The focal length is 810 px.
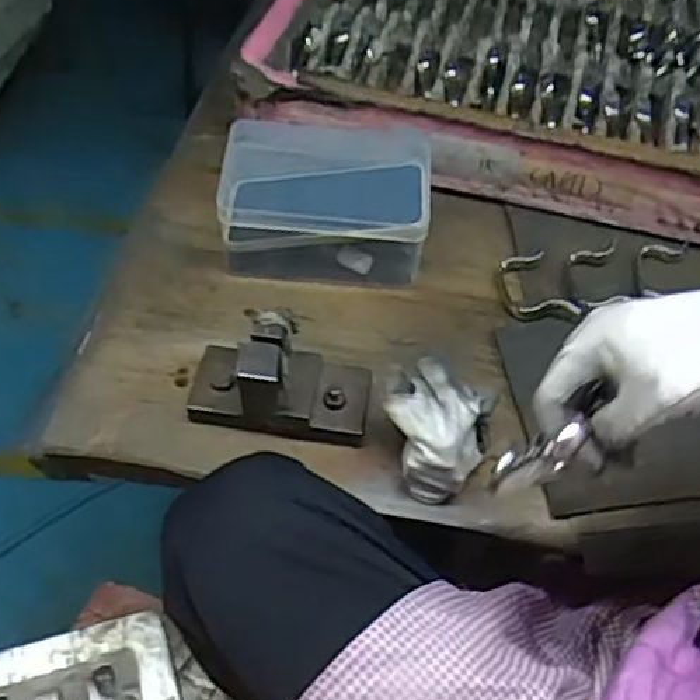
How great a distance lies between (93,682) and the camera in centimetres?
54.8

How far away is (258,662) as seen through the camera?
1.583 ft

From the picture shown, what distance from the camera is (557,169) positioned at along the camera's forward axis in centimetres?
76.8

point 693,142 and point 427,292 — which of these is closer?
point 427,292

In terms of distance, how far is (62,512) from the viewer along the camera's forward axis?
140.9cm

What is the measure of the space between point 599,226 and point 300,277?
0.297 metres

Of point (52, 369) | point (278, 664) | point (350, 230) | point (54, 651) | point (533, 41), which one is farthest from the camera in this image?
point (52, 369)

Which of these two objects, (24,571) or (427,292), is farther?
(24,571)

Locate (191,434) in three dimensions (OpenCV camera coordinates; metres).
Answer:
(-0.119, 0.063, 0.613)

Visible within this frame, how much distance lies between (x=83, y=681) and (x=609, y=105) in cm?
71.7

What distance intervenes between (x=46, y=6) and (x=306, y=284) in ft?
6.168

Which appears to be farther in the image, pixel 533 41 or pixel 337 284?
pixel 533 41

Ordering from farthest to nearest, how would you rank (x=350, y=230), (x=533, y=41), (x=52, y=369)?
(x=52, y=369) > (x=533, y=41) > (x=350, y=230)

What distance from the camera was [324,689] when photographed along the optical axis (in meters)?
0.447

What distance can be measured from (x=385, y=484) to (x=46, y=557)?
3.309 ft

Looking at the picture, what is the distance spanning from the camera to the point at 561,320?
69.7cm

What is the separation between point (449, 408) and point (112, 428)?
0.816ft

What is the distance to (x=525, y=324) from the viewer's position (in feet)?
2.301

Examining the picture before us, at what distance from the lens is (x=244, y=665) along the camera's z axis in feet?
1.582

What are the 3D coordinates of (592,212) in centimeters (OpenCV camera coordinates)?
(23.9, -13.5, 79.5)

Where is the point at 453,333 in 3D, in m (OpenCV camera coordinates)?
(0.090, -0.015, 0.701)

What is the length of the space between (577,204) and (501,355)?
20.5cm

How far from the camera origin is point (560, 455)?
39.6 cm
